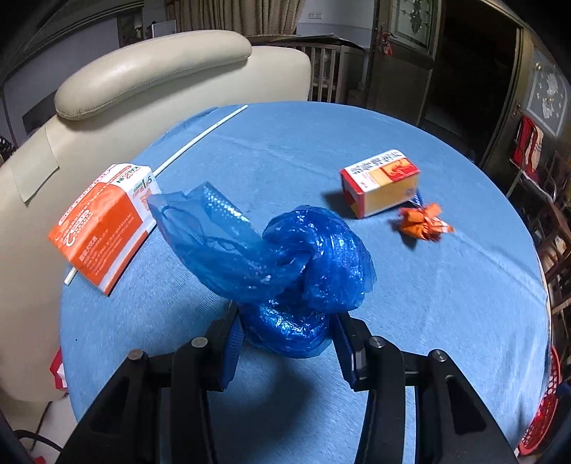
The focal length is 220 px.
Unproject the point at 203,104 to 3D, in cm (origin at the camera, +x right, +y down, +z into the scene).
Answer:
(-20.6, -35.7, 44.6)

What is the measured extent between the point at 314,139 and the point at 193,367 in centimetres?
39.9

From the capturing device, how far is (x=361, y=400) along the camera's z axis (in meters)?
0.13

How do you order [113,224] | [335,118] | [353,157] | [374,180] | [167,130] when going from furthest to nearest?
[335,118] > [167,130] > [353,157] > [374,180] > [113,224]

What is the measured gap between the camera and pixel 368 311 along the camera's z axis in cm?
17.4

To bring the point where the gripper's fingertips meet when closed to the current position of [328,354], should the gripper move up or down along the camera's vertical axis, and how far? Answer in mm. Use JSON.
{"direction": "down", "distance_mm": 49}

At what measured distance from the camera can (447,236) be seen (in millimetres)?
230

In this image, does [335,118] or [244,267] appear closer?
[244,267]

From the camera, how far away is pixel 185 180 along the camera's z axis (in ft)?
0.94

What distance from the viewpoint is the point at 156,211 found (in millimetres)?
64

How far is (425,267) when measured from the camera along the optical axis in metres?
0.20

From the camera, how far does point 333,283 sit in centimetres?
7.9

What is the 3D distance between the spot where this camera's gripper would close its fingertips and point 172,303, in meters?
0.11

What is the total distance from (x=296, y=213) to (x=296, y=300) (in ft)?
0.12

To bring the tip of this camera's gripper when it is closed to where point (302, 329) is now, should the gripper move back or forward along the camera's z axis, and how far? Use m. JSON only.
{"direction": "back", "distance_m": 0.037}

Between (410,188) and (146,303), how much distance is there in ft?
0.99

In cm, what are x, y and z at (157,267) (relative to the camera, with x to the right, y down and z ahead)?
(-13.0, 2.3, 19.7)

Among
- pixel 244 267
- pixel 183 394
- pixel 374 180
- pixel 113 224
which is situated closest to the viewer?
pixel 183 394

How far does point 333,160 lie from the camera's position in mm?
321

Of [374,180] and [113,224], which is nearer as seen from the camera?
[113,224]

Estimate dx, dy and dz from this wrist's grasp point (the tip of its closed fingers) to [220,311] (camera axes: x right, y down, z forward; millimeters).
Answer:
(-54, 21, 42)

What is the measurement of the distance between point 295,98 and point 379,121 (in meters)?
0.38

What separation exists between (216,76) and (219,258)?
0.58 m

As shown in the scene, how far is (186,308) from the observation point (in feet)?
0.56

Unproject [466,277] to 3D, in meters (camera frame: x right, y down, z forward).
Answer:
(0.215, 0.038, 0.192)

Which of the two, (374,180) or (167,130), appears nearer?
(374,180)

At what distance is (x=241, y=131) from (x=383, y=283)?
373 millimetres
